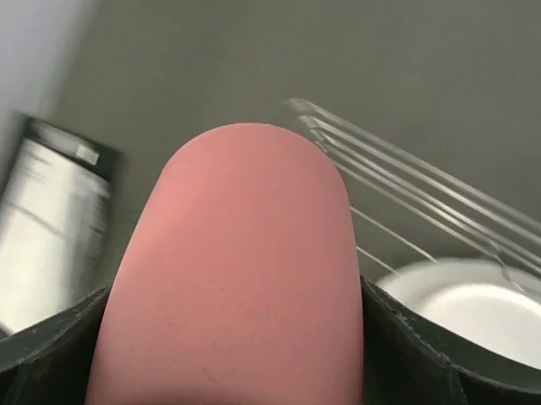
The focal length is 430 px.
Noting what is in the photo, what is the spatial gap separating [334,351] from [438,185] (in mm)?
377

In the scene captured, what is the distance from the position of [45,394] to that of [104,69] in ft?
1.874

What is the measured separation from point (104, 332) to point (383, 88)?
0.425m

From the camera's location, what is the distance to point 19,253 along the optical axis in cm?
57.5

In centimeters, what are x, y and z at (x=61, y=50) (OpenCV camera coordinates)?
(-29.5, -21.4, 60.3)

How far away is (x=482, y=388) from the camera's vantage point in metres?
0.063

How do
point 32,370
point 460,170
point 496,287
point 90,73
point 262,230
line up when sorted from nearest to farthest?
point 32,370
point 262,230
point 496,287
point 460,170
point 90,73

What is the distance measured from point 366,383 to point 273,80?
422 millimetres

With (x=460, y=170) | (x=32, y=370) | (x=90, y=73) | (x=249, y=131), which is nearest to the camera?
(x=32, y=370)

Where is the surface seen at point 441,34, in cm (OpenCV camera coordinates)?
(17.3, -16.9, 44.7)

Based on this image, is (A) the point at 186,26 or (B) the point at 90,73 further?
(B) the point at 90,73

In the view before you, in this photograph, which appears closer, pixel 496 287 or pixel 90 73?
pixel 496 287

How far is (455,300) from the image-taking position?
1.057 feet

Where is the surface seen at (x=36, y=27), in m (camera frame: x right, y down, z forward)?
(-0.358, -0.267, 0.652)

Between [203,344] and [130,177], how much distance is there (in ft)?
1.624

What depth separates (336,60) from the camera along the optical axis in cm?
47.7

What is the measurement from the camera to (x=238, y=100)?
19.97 inches

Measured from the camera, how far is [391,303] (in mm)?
116

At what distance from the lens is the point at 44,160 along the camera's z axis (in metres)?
0.577

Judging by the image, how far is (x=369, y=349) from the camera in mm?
118

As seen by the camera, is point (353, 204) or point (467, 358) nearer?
point (467, 358)

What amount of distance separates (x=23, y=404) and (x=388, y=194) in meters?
0.410

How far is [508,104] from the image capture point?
42.0 cm
